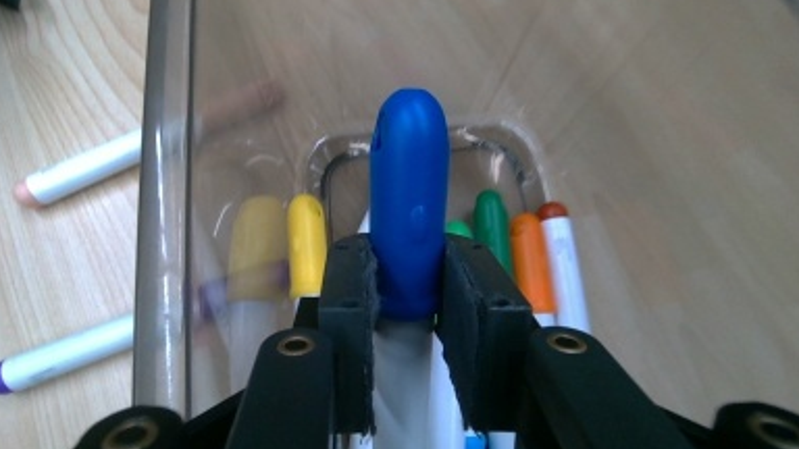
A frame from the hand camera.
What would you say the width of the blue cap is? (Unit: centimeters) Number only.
1.6

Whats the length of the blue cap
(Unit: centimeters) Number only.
5.0

